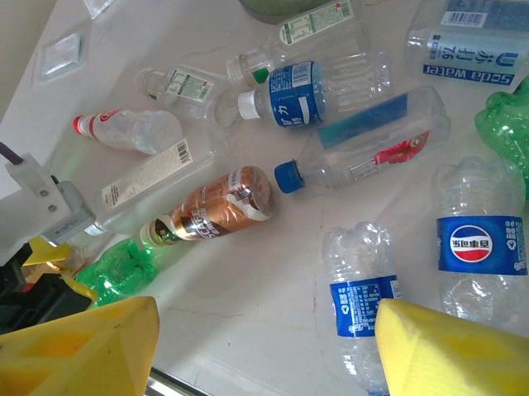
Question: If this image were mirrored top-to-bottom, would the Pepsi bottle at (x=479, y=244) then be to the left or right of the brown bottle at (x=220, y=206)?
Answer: Right

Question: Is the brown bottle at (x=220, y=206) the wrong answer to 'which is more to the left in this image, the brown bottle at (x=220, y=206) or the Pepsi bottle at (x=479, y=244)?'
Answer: No

